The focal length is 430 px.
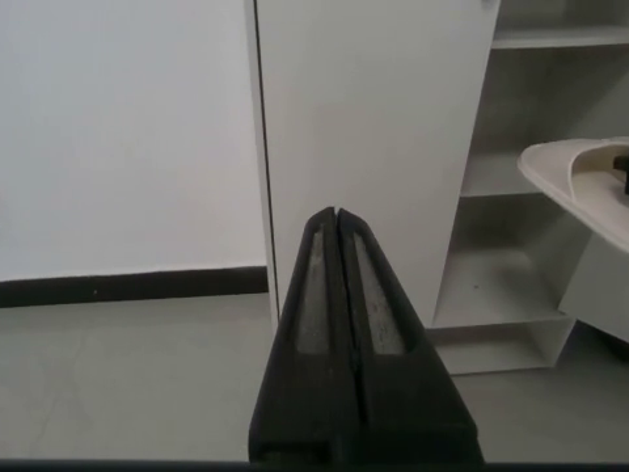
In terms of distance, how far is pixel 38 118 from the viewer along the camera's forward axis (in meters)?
0.673

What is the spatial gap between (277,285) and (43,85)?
0.486 metres

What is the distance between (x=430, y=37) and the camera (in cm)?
42.9

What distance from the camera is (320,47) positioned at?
42.1cm

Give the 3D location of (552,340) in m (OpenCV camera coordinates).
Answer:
(0.426, 0.187, 0.769)

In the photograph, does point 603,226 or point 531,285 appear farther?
point 531,285

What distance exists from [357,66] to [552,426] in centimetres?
66.4

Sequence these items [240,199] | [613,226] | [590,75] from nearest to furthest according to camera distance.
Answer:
[613,226], [590,75], [240,199]

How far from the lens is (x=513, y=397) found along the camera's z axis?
29.38 inches

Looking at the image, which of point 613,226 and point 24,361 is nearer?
point 613,226

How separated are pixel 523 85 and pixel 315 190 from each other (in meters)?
0.462

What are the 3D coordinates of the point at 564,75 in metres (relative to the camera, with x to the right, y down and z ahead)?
(0.385, -0.248, 0.665)

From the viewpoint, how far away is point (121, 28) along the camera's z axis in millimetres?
624

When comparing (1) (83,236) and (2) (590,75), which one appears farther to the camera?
(1) (83,236)

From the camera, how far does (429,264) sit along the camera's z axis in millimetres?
593

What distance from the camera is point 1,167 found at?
2.315 feet

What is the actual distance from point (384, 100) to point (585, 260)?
0.418m

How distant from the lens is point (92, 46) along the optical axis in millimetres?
632

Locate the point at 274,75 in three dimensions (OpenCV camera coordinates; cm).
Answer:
(-4.1, -16.3, 43.0)

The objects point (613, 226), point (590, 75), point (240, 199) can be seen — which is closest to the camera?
point (613, 226)

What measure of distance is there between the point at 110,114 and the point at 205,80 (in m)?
0.167

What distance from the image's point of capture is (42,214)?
2.478 ft

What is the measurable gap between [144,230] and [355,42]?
0.549 meters
